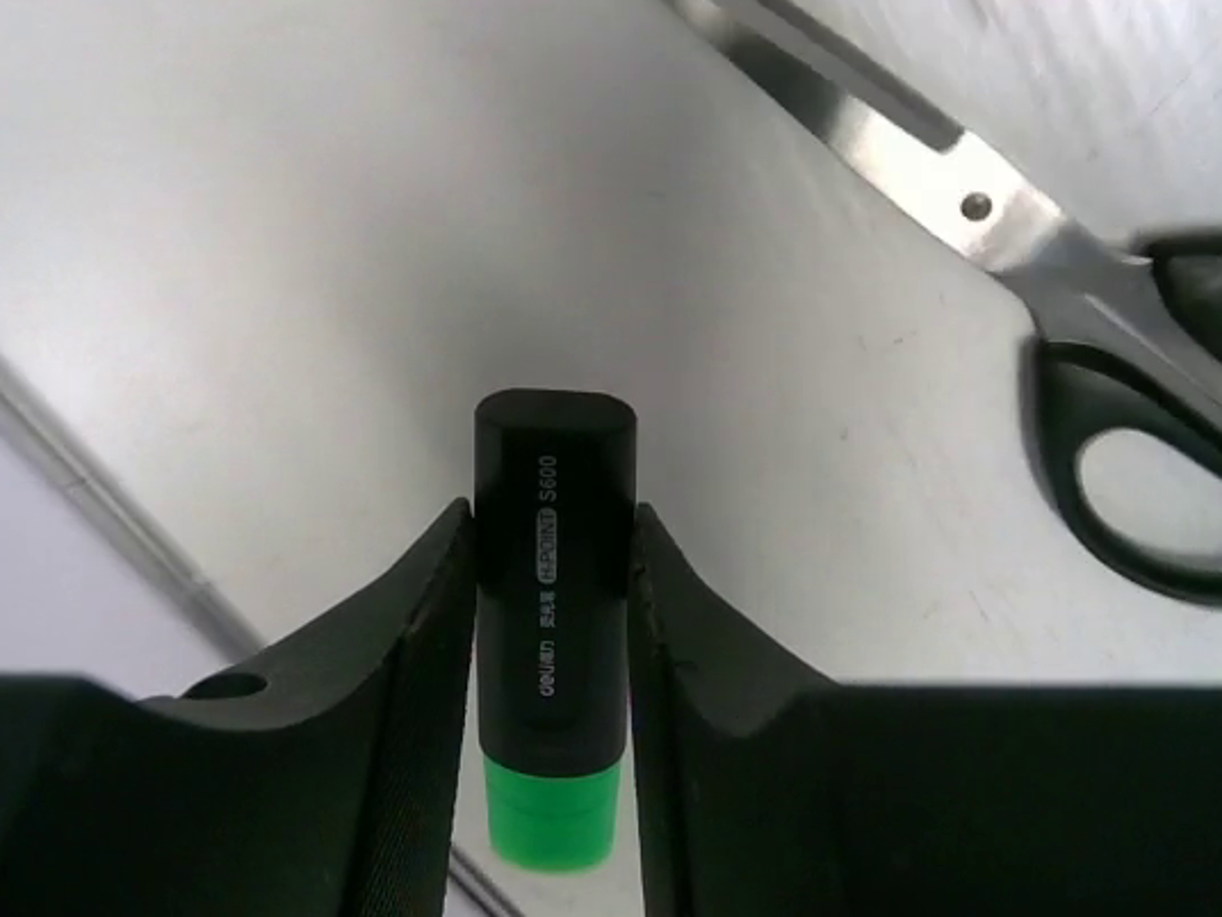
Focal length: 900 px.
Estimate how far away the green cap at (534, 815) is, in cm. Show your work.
True size: about 2.4 cm
Edges: (488, 813), (613, 819)
Apparent size = sqrt((613 - 488)^2 + (819 - 813)^2) = 125 px
Distance = focal length * true size / apparent size = 900 * 2.4 / 125 = 17.3 cm
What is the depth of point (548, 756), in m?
0.154
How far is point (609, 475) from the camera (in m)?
0.132
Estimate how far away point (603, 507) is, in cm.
13.4
